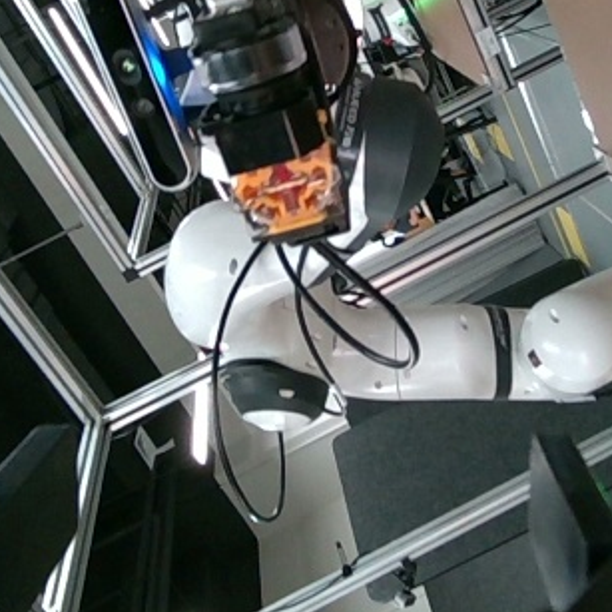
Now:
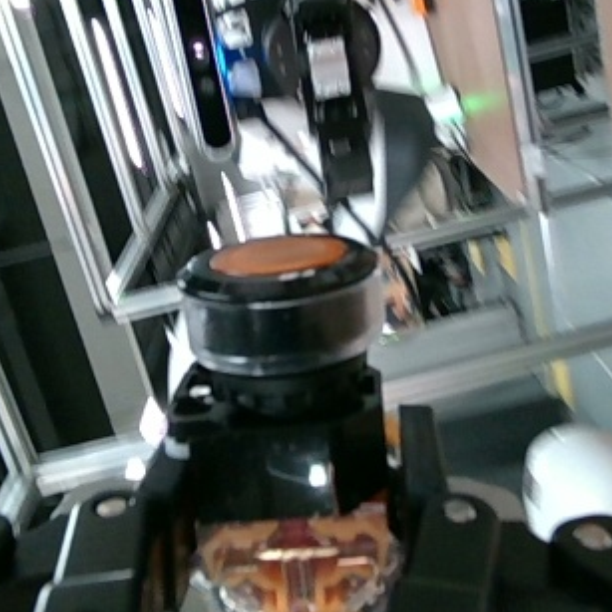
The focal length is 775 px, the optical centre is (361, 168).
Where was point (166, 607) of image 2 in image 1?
on the gripper
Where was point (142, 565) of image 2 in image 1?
on the gripper
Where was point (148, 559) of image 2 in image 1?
on the gripper
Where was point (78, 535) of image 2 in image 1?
on the gripper
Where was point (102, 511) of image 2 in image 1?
on the gripper
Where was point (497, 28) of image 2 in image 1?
out of view
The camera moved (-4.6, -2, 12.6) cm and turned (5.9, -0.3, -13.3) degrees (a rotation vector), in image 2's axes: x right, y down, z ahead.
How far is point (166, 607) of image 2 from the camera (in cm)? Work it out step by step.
In image 1: it moves with the camera, so can't triangulate
Depth by eye ~ 12.1 cm
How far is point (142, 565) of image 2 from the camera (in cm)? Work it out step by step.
In image 1: it moves with the camera, so can't triangulate
Depth by eye ~ 10.0 cm
